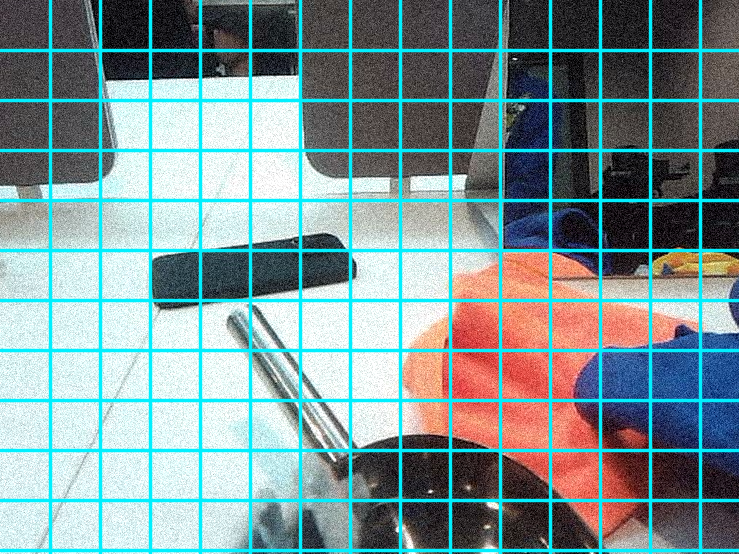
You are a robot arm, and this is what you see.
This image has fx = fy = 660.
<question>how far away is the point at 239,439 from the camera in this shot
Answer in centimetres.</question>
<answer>Approximately 36.2 centimetres.</answer>
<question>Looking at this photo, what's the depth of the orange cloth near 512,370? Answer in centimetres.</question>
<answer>I'd say 37.8 centimetres.</answer>
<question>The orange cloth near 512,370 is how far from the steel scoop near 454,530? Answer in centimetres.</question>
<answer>Just about 13.8 centimetres.</answer>
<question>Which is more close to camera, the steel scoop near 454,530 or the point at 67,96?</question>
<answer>It's the steel scoop near 454,530.</answer>
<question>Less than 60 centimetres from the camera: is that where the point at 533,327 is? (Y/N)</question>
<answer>Y</answer>
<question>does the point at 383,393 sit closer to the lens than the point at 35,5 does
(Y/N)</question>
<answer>Y</answer>
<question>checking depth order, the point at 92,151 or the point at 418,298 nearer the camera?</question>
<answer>The point at 418,298 is closer to the camera.</answer>
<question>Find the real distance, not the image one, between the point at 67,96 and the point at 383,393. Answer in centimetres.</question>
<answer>Just about 47.0 centimetres.</answer>
